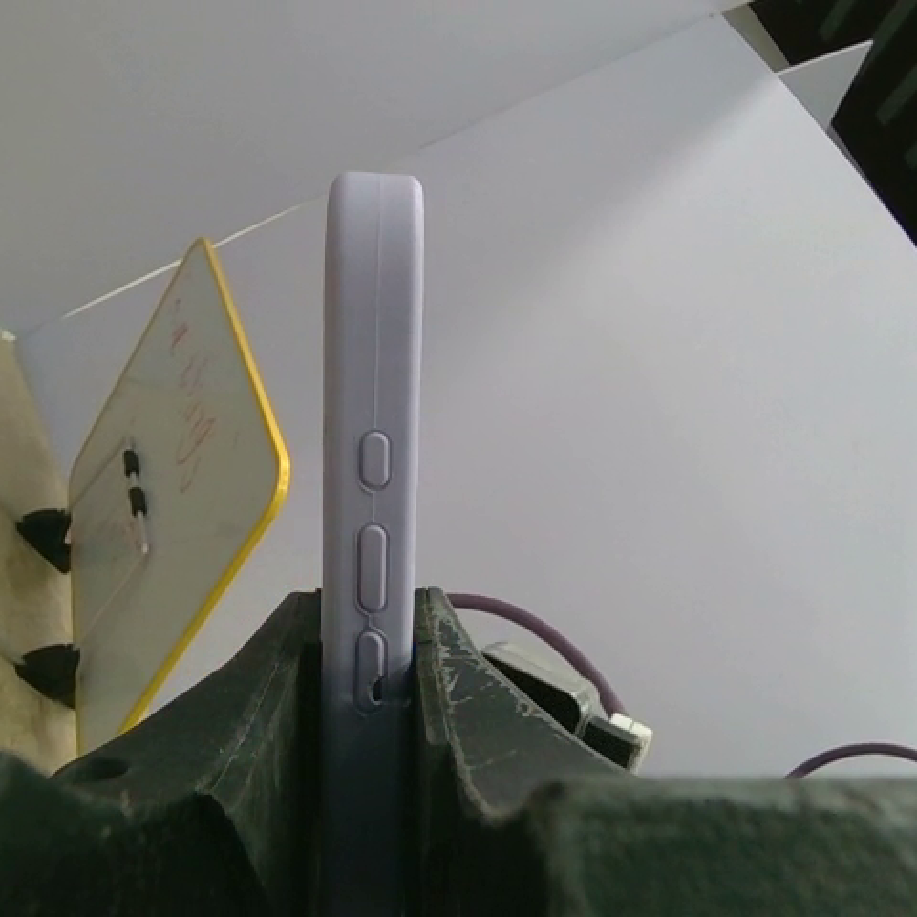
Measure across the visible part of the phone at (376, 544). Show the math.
Real size ≈ 1.1 cm
Opposite edges: (324, 544), (413, 545)
Size in the image = √((413 − 324)² + (545 − 544)²) = 89 px
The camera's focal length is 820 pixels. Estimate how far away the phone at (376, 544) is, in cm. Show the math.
Distance = focal length × real size ÷ size in the image = 820 × 1.1 ÷ 89 = 10.1 cm
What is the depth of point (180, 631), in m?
0.486
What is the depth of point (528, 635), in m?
0.804
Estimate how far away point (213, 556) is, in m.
0.481
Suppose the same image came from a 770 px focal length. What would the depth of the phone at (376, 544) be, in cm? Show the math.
Distance = focal length × real size ÷ size in the image = 770 × 1.1 ÷ 89 = 9.5 cm
